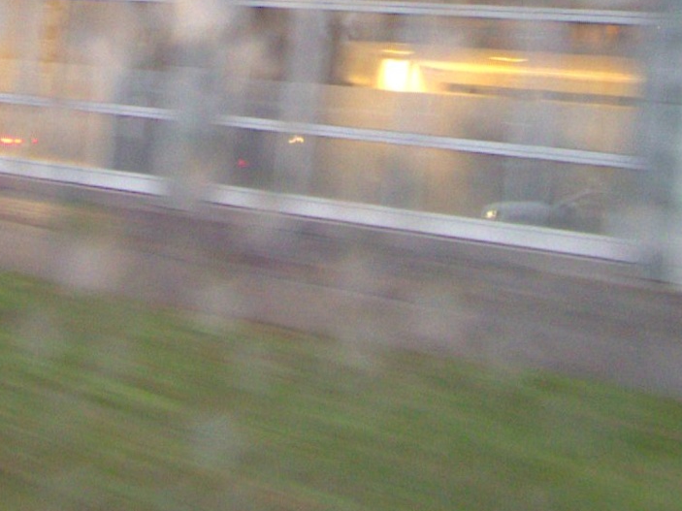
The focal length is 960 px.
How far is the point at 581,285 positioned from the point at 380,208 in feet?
7.74

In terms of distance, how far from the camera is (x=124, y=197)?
38.9 feet

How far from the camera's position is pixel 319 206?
11389 mm

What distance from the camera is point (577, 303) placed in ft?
27.9

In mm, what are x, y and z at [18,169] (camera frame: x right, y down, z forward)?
(-4413, -1122, 12660)

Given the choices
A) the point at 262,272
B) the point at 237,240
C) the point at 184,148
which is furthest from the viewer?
the point at 184,148

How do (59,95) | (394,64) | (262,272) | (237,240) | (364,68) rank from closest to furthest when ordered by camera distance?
(262,272) < (237,240) < (59,95) < (364,68) < (394,64)

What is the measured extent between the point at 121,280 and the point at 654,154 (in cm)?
581

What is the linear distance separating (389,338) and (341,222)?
5.56 metres

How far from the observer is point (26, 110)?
41.4ft

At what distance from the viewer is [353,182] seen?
37.0ft

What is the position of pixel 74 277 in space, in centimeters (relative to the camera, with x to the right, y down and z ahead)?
(-185, 15, 650)

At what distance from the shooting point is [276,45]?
17.1 meters

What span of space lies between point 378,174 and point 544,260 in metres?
2.08

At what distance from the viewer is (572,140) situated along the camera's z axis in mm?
10570

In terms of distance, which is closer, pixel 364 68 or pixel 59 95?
pixel 59 95

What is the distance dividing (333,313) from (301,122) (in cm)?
533

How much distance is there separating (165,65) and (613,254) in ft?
21.7

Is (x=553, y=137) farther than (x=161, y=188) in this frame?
No

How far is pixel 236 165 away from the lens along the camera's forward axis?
1171 cm

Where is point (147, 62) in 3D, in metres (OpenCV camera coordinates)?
(-2.69, -2.58, 12.95)

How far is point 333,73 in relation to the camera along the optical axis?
659 inches

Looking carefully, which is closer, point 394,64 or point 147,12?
point 147,12
